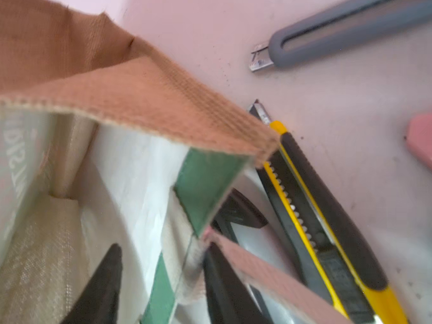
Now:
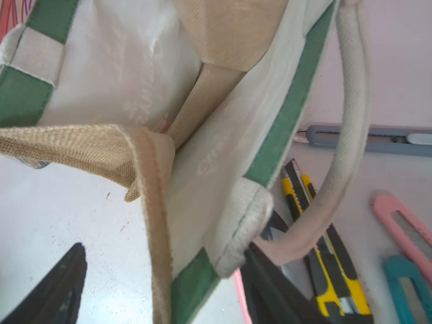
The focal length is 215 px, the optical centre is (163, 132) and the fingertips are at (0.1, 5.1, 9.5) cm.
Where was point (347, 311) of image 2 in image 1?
out of view
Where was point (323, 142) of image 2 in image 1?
[297, 52]
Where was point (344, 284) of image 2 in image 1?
[361, 299]
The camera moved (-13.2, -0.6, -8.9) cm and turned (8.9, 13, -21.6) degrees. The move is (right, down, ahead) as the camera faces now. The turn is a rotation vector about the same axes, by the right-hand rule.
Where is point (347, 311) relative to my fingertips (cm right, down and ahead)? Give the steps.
In image 1: out of view, so can't triangulate
Depth ~ 19.3 cm
Right of the camera ~ 16.7 cm
Down from the camera ~ 15.0 cm
From the fingertips = (right, down, depth) - fingertips = (16.7, 15.0, 19.3) - (0.1, 5.1, 9.5) = (16.6, 9.9, 9.8) cm
Between the fingers? no
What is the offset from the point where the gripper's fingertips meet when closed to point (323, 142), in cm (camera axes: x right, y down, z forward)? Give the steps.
In image 1: (297, 52)
Lens distortion: small
With the camera's turn undone = (297, 52) rotated by (-8.9, -13, 21.6) degrees = (246, 133)
Shift in x = 246 - 323 = -77 px
Pixels from centre = 246 - 163 = 83 px
Depth = (focal length * move right - pixels from centre * move ahead) / shift = (215 * (-13.2) - 83 * (-8.9)) / (-77) = (-2838 - (-738.7)) / (-77) = -2099.3 / (-77) = 27.3 cm
Right of the camera ~ 20.5 cm
Down from the camera ~ 1.1 cm
From the fingertips = (right, down, depth) - fingertips = (20.5, 1.1, 27.3) - (0.1, 5.1, 9.5) = (20.4, -4.0, 17.8) cm
Between the fingers? no
